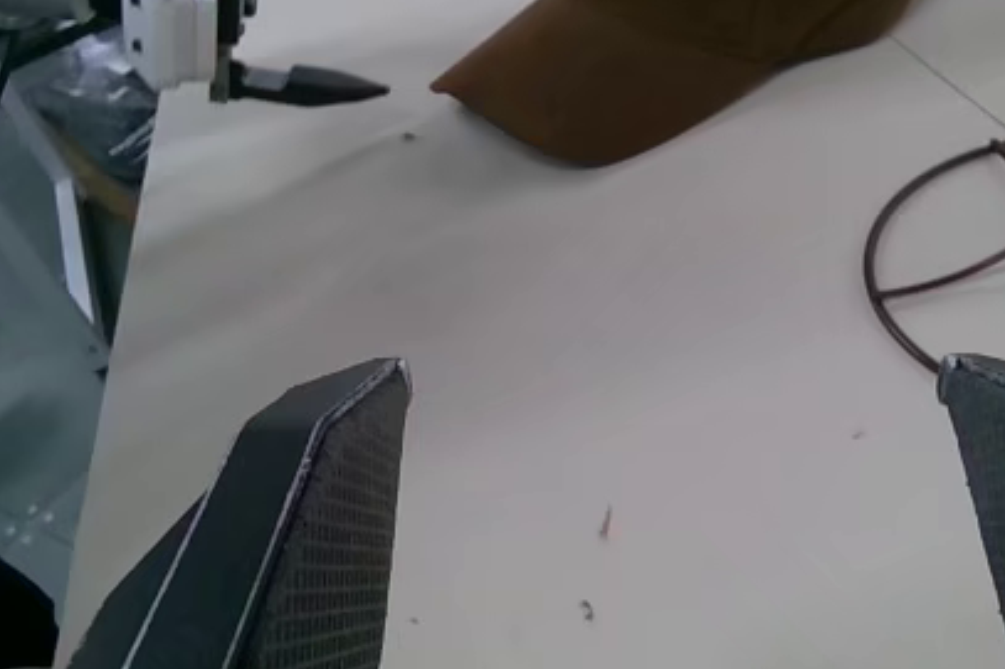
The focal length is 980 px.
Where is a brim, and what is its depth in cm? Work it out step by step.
Position in the image: (574, 80)
Edges: (571, 162), (623, 21)
Size in the image = sqrt((623 - 571)**2 + (162 - 21)**2) = 150 px
Actual size ~ 7.5 cm
Depth = focal length * actual size / size in the image = 980 * 7.5 / 150 = 49.0 cm
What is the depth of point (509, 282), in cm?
41.1
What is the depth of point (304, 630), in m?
0.068
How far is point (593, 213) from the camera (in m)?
0.435
